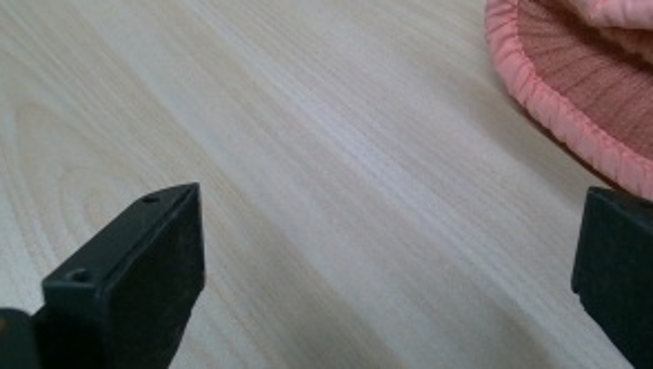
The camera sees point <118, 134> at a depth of 16.1 cm.
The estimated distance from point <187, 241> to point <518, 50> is 10.6 cm.
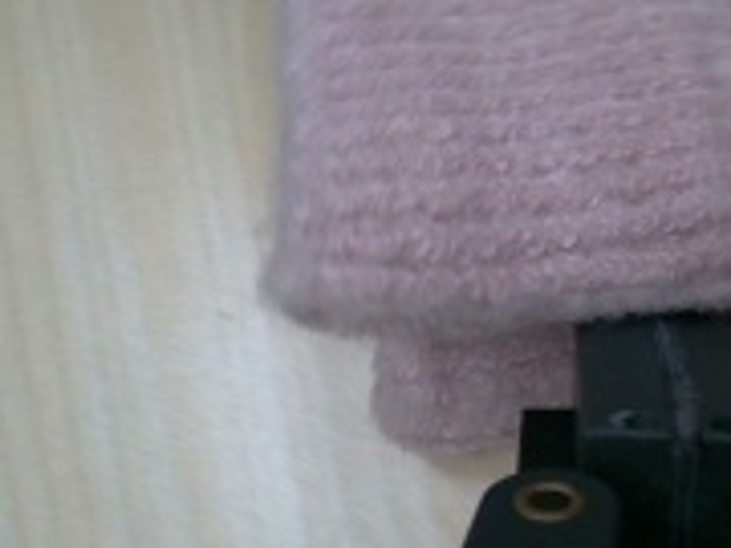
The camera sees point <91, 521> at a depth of 14.0 cm.
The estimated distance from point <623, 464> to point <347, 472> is 6.5 cm.
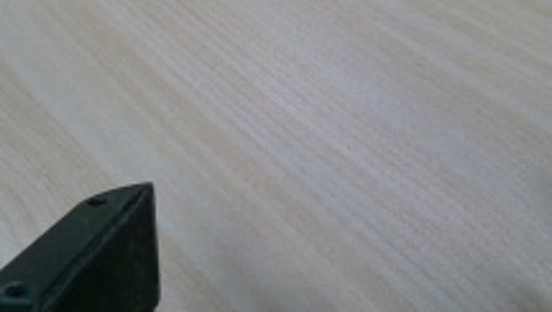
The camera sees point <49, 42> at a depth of 17.3 cm.
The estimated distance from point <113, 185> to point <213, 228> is 3.0 cm.
